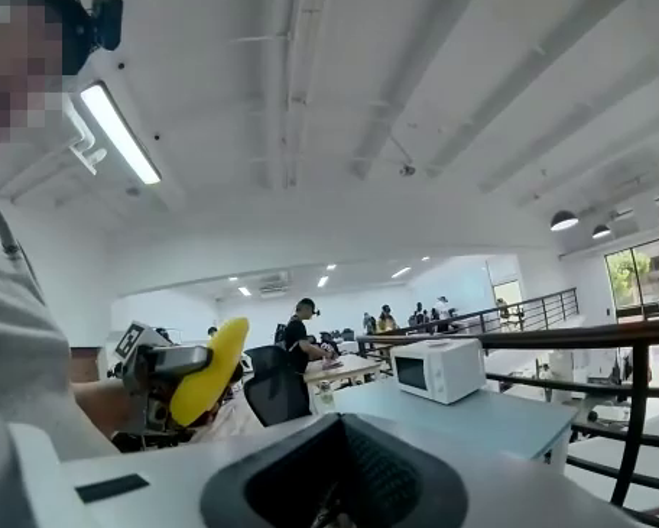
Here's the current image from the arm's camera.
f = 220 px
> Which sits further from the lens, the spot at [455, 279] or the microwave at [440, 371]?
The spot at [455, 279]
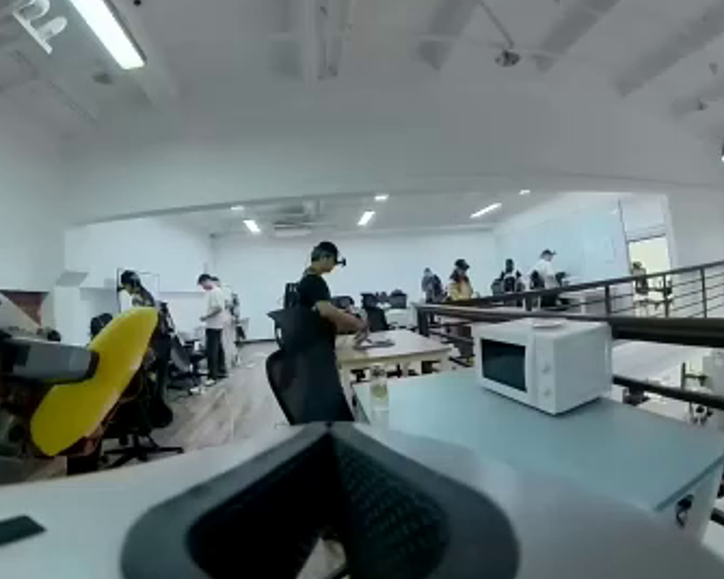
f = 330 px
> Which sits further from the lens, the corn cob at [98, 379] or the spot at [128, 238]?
The spot at [128, 238]
